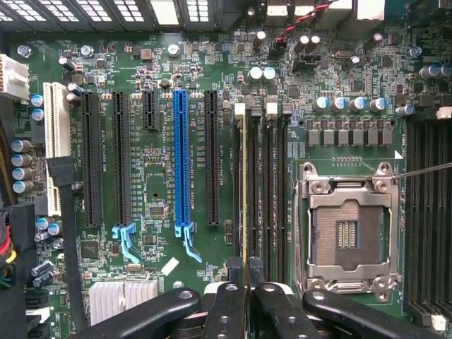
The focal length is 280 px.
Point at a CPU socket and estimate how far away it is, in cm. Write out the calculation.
Position in the image: (346, 215)
Endpoints: (347, 176), (347, 292)
Size in pixels = 292 - 176 = 116 px
Actual size ~ 8.4 cm
Distance from the camera = focal length * actual size / size in pixels = 280 * 8.4 / 116 = 20.3 cm
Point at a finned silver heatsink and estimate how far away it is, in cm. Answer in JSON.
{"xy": [110, 296], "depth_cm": 18.9}
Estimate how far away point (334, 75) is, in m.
0.20
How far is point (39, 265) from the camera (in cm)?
19.1
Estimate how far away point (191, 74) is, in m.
0.19
